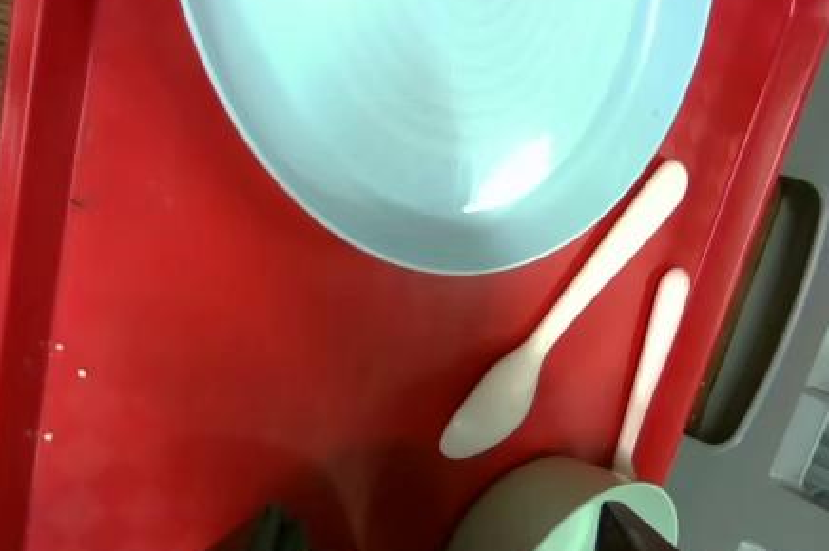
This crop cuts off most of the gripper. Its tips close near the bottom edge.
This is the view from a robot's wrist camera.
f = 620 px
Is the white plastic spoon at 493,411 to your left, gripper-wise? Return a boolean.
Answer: False
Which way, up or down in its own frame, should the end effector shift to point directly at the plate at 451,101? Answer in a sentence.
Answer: In gripper coordinates, pointing straight at the plate at 451,101 requires the gripper to move up.
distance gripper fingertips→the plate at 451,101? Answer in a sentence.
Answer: The separation between the fingertips and the plate at 451,101 measures 14.5 cm.
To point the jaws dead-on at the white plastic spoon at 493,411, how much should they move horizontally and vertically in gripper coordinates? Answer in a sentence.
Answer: The alignment correction needed for the white plastic spoon at 493,411 in gripper coordinates is 1.7 cm to the right and 6.8 cm down.
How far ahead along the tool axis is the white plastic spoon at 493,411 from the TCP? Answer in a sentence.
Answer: Depth-wise, along the approach, the white plastic spoon at 493,411 lies in front of the fingers by 13.1 cm.
